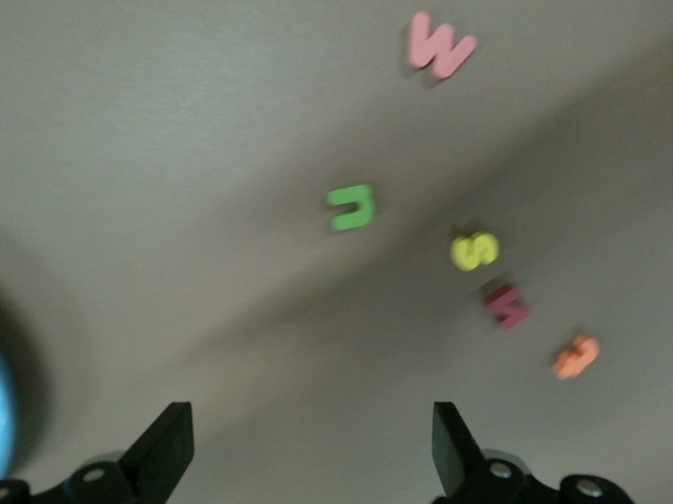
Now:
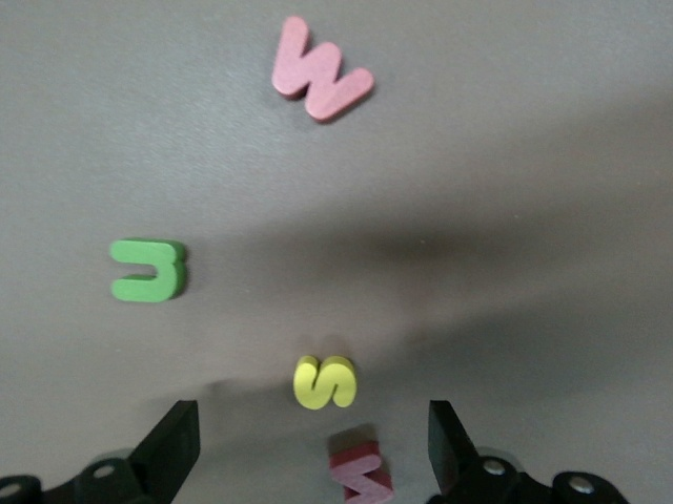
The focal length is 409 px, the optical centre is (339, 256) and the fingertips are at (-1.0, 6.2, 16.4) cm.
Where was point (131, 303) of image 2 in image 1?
[347, 230]
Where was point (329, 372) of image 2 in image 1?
[479, 242]
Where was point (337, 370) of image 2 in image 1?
[484, 238]
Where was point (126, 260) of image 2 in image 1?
[339, 203]
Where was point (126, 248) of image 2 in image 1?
[337, 195]
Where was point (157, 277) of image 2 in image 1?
[361, 209]
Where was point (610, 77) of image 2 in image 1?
out of view
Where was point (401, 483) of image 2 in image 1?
[532, 306]
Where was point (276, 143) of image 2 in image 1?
[415, 100]
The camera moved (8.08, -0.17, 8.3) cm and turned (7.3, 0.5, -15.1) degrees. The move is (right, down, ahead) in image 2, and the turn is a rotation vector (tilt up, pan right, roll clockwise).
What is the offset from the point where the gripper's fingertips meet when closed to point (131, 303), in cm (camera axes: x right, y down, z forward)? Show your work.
Same point in image 1: (347, 230)
Lens distortion: small
Corrected for the turn = (347, 230) rotated by (-7.3, -0.5, 15.1) degrees = (343, 284)
Disparity in x = 343 - 131 = 212 px
Pixels from centre = 343 - 339 = 4 px
Depth = (focal length * move right - pixels from centre * move ahead) / disparity = (409 * 8.08 - 4 * 8.3) / 212 = (3304.72 - 33.2) / 212 = 3271.52 / 212 = 15.4 cm
Right of the camera = (x - centre x) * depth / focal length = (131 - 339) * 15.4 / 409 = -7.8 cm
Down from the camera = (y - centre y) * depth / focal length = (303 - 256) * 15.4 / 409 = 1.8 cm
From the fingertips = (right, down, depth) - fingertips = (-7.8, 1.8, 15.4) - (-1.0, 6.2, 16.4) = (-6.8, -4.4, -1.0) cm
Between the fingers? no
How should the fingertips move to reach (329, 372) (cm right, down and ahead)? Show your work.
Same point in image 1: (479, 242)
Lens distortion: small
Corrected for the turn = (479, 242) rotated by (-7.3, -0.5, 15.1) degrees = (468, 330)
Disparity in x = 468 - 329 = 139 px
Pixels from centre = 468 - 339 = 129 px
Depth = (focal length * move right - pixels from centre * move ahead) / disparity = (409 * 8.08 - 129 * 8.3) / 139 = (3304.72 - 1070.7) / 139 = 2234.02 / 139 = 16.1 cm
Right of the camera = (x - centre x) * depth / focal length = (329 - 339) * 16.1 / 409 = -0.4 cm
Down from the camera = (y - centre y) * depth / focal length = (372 - 256) * 16.1 / 409 = 4.6 cm
From the fingertips = (right, down, depth) - fingertips = (-0.4, 4.6, 16.1) - (-1.0, 6.2, 16.4) = (0.6, -1.6, -0.3) cm
Between the fingers? maybe
